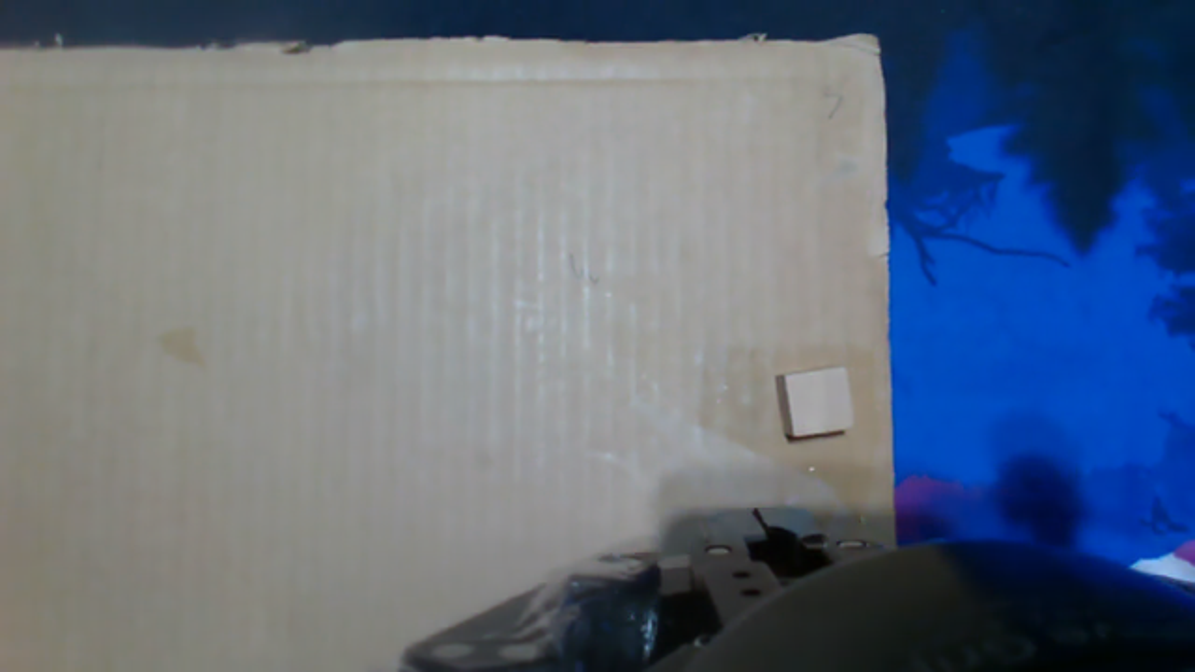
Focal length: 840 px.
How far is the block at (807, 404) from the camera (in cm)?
26.0
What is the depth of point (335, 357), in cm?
28.8
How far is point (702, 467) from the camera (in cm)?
28.4
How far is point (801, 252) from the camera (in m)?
0.288
